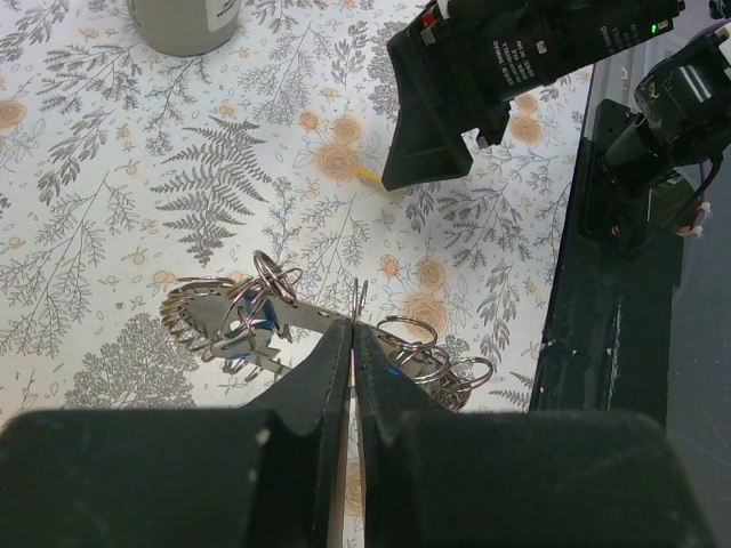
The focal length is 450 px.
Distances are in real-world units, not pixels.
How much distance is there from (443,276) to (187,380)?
0.233m

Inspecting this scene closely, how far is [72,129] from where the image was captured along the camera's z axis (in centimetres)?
40.2

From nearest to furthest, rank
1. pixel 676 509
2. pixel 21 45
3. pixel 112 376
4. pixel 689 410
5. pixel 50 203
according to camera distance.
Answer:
pixel 676 509
pixel 112 376
pixel 50 203
pixel 689 410
pixel 21 45

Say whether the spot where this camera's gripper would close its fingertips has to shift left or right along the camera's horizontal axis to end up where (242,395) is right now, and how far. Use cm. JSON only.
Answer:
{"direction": "left", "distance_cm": 8.5}

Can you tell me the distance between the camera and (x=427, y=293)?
40.0cm

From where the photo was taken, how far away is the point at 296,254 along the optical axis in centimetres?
39.3

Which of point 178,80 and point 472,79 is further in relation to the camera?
point 178,80

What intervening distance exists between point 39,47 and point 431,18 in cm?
39.1

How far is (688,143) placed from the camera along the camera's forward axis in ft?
1.269

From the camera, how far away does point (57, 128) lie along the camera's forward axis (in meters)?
0.400

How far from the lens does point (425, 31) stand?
27.2 cm

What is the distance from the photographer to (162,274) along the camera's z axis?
36.6 centimetres

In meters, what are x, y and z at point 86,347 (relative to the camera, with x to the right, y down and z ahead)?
(-0.204, 0.052, 0.334)

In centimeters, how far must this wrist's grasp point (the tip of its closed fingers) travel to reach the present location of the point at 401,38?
20.2

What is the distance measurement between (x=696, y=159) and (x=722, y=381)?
8.27 inches

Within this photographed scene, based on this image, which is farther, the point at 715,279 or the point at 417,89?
the point at 715,279

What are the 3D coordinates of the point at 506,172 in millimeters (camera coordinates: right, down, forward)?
(158, -110, 469)

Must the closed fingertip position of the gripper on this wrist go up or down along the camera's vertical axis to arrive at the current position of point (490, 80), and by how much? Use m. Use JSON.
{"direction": "up", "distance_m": 0.145}

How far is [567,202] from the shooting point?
1.538 ft

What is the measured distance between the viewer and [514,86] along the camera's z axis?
287mm

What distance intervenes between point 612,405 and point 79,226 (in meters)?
0.481

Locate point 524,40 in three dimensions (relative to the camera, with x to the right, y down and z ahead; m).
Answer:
(0.100, -0.141, 0.264)

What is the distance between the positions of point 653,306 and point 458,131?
0.951 feet

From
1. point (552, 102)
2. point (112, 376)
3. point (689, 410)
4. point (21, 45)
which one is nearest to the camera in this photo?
point (112, 376)

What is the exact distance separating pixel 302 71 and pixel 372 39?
101mm

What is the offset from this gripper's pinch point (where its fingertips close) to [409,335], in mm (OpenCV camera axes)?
(46, 31, 233)

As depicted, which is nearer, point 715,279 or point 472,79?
point 472,79
